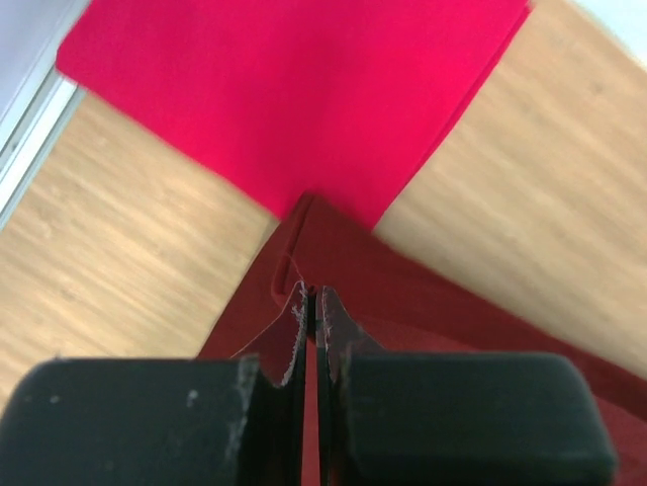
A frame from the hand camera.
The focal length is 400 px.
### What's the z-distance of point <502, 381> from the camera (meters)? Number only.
0.033

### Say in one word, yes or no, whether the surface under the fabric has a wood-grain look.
Yes

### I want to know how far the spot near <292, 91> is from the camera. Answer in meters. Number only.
0.248

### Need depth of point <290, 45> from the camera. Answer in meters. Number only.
0.244

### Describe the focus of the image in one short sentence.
The image is somewhat soft and blurry, with little fine detail visible.

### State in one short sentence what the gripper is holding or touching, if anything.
The gripper appears to be pinching a piece of dark red fabric between its fingers.

